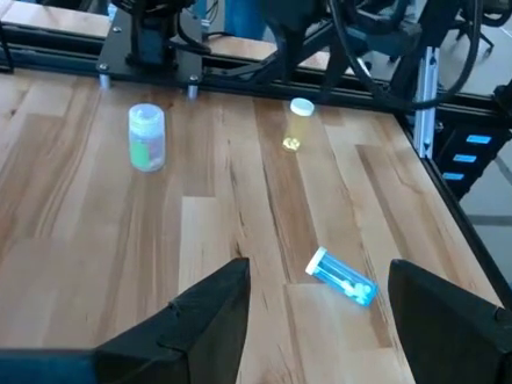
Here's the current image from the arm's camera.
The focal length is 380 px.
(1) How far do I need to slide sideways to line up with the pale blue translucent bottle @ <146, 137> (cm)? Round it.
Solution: Left by 15 cm.
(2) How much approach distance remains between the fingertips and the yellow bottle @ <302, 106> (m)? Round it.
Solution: About 0.34 m.
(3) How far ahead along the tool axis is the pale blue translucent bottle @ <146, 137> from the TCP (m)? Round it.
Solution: About 0.26 m.
